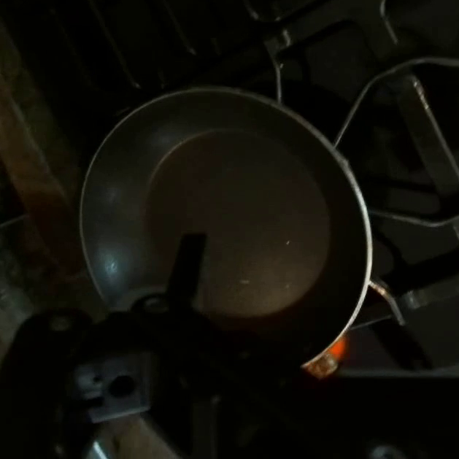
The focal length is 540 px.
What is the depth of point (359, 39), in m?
0.371
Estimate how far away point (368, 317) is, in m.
0.400
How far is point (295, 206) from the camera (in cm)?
36.7
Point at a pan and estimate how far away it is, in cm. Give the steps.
Position in the image: (238, 211)
Opposite edges: (86, 171), (371, 258)
Size in pixels = √((371 − 86)² + (258 − 171)²) = 298 px
Real size ≈ 20.2 cm
Distance = focal length × real size / size in pixels = 540 × 20.2 / 298 = 36.6 cm
